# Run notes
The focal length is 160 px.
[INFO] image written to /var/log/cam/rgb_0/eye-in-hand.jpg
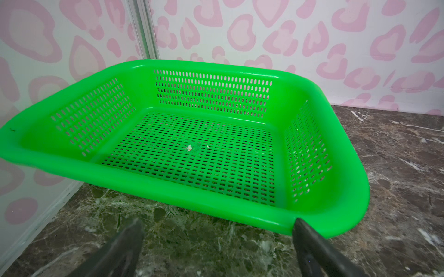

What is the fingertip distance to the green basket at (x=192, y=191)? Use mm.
31 millimetres

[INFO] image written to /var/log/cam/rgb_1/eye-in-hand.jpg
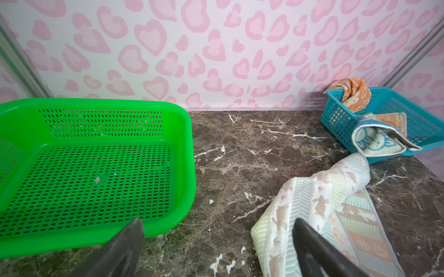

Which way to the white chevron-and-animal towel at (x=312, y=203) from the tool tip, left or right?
right

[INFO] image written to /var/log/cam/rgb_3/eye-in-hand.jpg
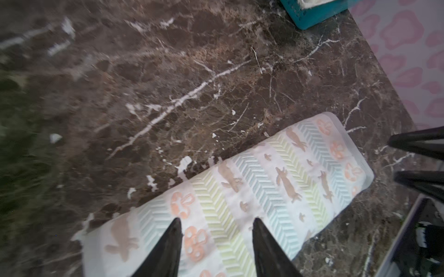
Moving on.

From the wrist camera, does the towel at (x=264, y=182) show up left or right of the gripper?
right

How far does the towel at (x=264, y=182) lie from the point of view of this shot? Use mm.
199 millimetres

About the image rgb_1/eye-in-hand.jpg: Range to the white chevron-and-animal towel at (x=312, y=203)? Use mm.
291 millimetres

